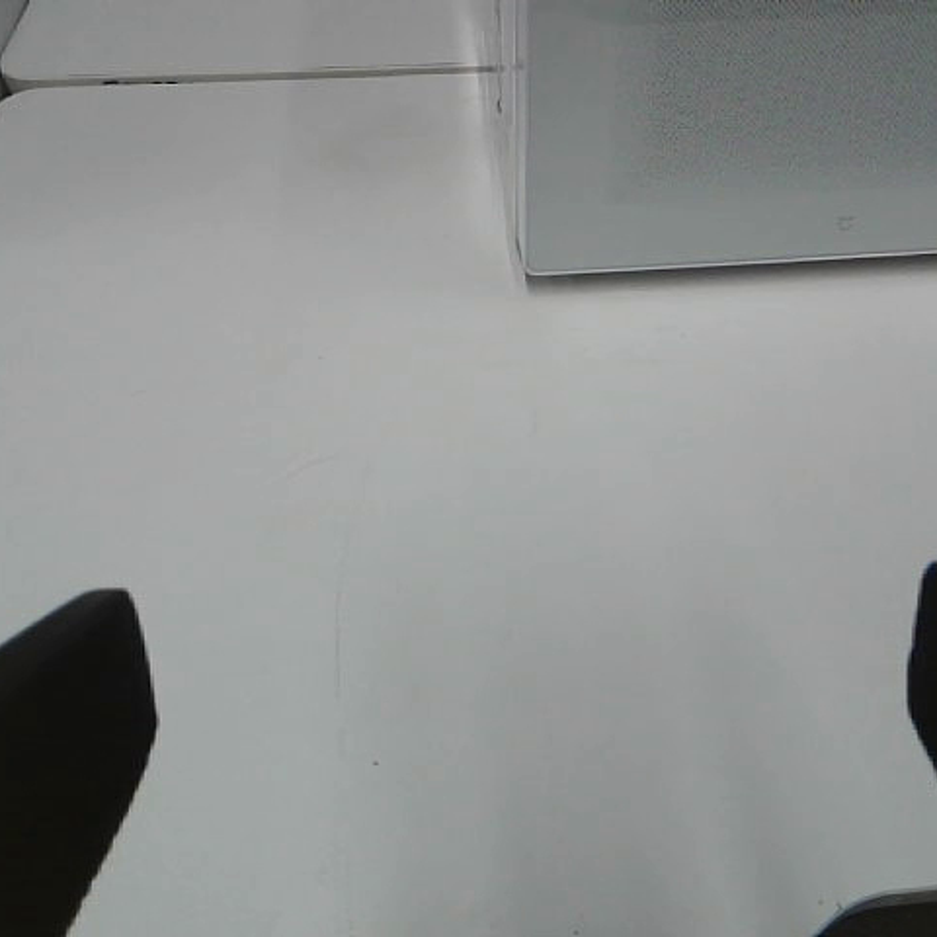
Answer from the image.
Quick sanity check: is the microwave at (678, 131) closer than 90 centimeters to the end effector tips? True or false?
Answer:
true
